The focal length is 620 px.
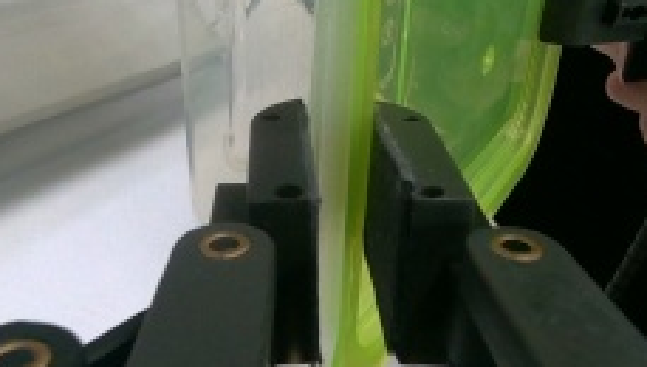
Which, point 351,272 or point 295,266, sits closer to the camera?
point 295,266

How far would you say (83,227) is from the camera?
0.32m

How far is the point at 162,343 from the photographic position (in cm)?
5.9

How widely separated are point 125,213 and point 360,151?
25.7cm

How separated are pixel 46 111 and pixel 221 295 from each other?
0.30 m

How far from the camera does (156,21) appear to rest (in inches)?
16.29

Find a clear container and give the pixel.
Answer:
(241,15)

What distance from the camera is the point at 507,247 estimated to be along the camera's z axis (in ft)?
0.26

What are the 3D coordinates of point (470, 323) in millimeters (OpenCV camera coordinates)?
(19, 18, 80)

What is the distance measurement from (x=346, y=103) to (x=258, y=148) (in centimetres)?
1.7

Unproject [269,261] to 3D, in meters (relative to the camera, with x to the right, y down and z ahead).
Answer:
(-0.006, 0.009, 0.073)

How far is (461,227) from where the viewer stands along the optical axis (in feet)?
0.28

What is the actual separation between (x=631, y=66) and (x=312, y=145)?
20.4cm

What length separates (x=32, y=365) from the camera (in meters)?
0.06

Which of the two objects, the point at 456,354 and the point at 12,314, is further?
the point at 12,314

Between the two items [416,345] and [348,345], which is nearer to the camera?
[416,345]

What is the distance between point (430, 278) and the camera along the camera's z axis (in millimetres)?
86

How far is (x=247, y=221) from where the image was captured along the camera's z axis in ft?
0.28
